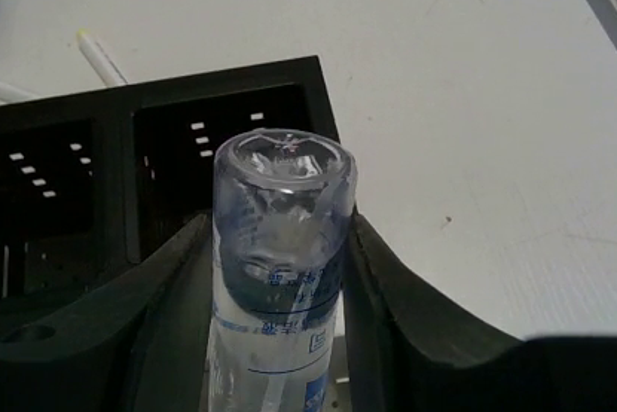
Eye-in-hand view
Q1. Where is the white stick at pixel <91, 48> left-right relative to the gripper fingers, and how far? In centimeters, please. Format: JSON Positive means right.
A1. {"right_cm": -15.6}

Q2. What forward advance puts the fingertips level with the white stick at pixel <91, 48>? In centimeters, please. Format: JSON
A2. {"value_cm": 26.1}

